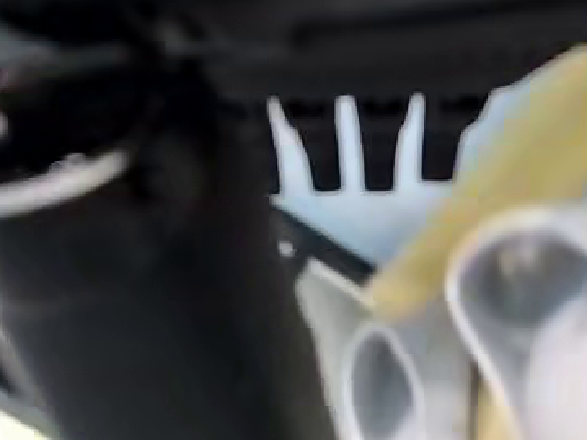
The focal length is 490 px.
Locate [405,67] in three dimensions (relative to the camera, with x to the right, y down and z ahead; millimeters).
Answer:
(13, -18, 57)

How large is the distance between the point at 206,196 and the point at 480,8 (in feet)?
0.115

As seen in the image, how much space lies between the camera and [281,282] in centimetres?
6.4

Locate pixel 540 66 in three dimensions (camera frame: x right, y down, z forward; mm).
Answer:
(32, -20, 58)

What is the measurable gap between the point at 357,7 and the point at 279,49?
0.011m

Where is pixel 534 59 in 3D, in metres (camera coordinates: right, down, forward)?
(0.030, -0.020, 0.056)

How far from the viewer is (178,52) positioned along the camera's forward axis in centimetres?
5.5

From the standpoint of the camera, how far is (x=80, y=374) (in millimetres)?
58

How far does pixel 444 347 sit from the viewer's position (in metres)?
0.300

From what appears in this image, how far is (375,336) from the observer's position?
12.79 inches

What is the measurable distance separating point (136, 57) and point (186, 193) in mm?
16

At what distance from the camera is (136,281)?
0.053 m

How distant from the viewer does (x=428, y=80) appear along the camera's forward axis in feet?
0.196

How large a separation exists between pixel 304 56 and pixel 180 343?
1.36 inches

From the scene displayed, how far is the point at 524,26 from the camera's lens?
0.050 m

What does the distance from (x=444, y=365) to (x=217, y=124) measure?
0.902 ft

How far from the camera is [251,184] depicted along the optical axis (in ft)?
0.194
